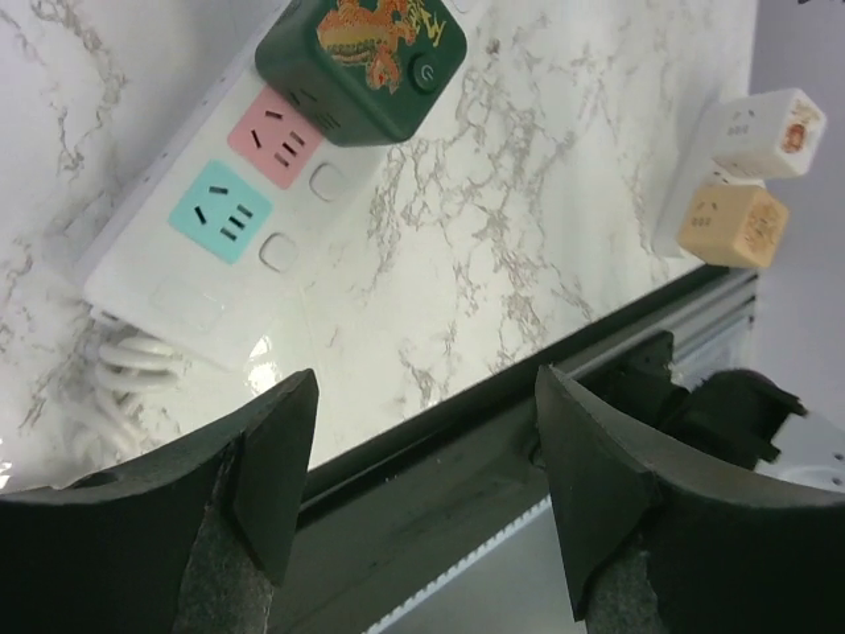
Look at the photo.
- How much do the fingers need to go left or right to get in line with the tan cube at <733, 225>? (Unit: m)
- right by 0.247 meters
- How much do the fingers need to go left or right to get in line with the power strip? (Unit: m)
- left by 0.098 meters
- How much do the fingers need to go left or right to get in line with the pink outlet at <275, 139>? (Unit: m)
- left by 0.067 meters
- How much do the fingers need to go left or right to get in line with the teal outlet at <218, 218>? (Unit: m)
- left by 0.090 meters
- How much do the fingers need to go left or right to get in line with the white cube at <766, 132>? (Unit: m)
- right by 0.275 meters
- How much do the fingers need to go left or right to get in line with the plug? (Unit: m)
- left by 0.022 meters
